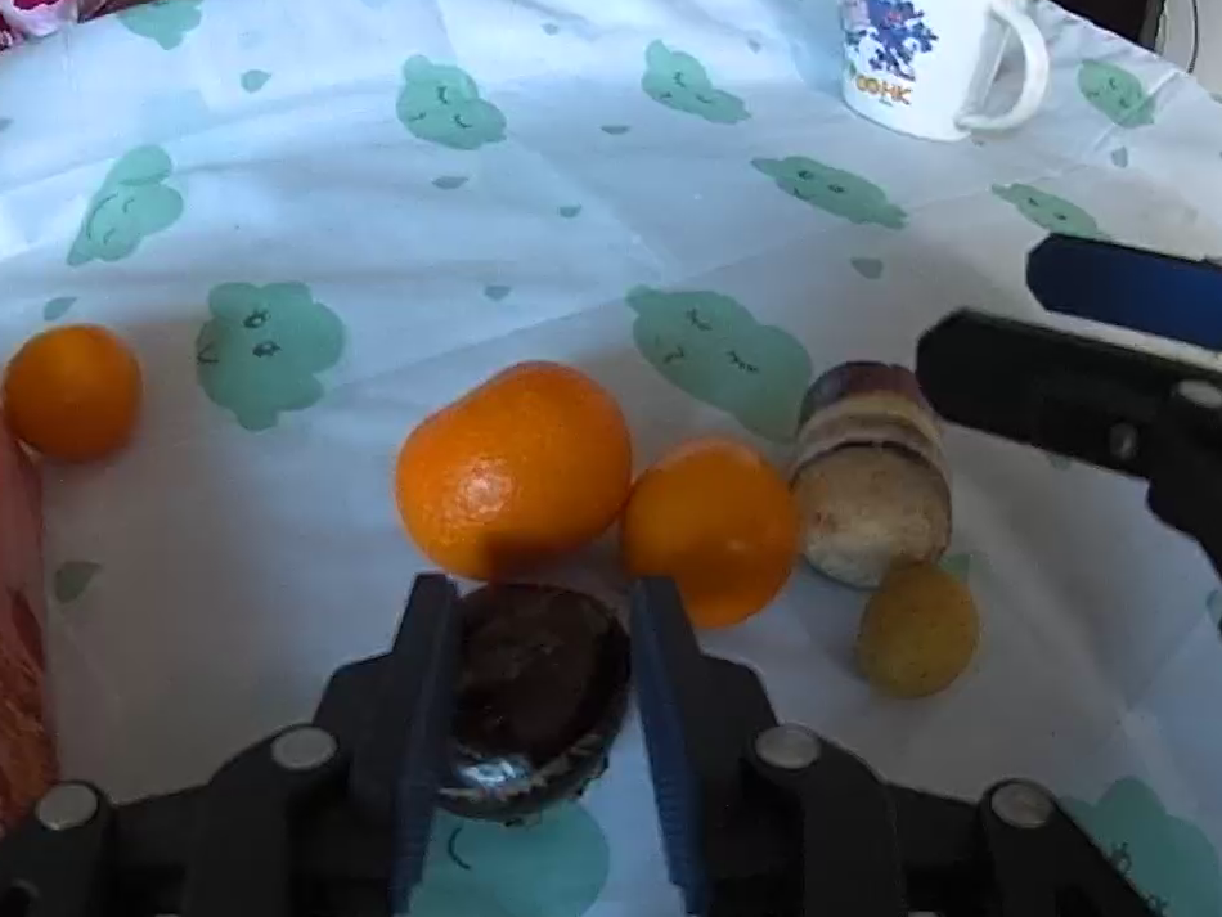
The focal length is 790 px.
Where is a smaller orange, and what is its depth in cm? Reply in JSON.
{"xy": [706, 525], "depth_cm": 13.9}
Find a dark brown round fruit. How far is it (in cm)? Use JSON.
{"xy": [535, 701], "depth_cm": 11.7}
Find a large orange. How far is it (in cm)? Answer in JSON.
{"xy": [512, 468], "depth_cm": 14.0}
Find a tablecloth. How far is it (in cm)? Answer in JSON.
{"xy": [432, 241], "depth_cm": 25.9}
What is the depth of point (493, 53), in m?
0.35
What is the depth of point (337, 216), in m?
0.27
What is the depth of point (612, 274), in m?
0.24
